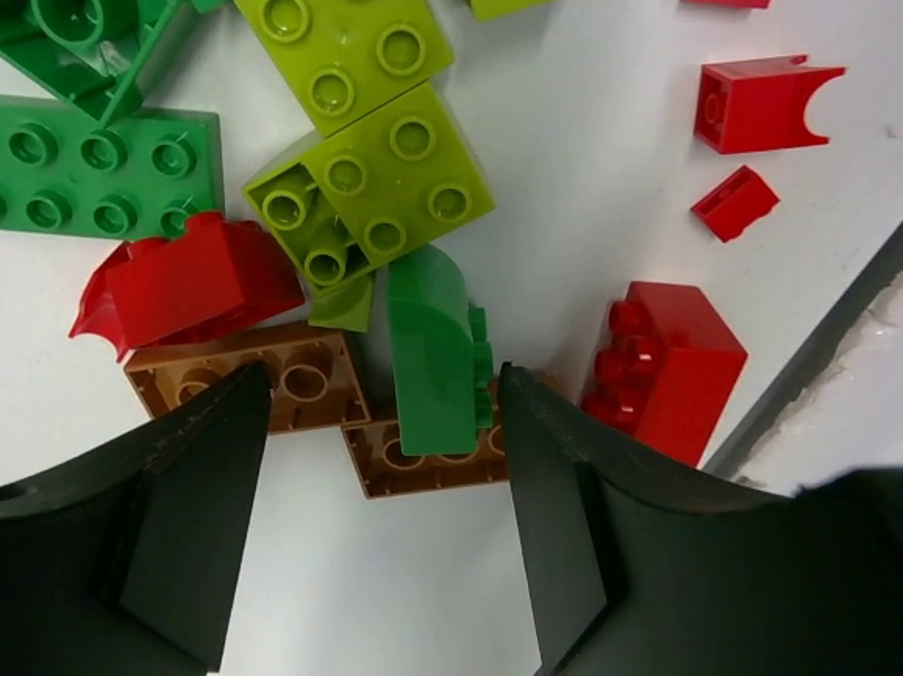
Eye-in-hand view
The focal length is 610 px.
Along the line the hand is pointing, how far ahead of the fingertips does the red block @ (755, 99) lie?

about 1.2 inches

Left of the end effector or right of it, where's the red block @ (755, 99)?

right

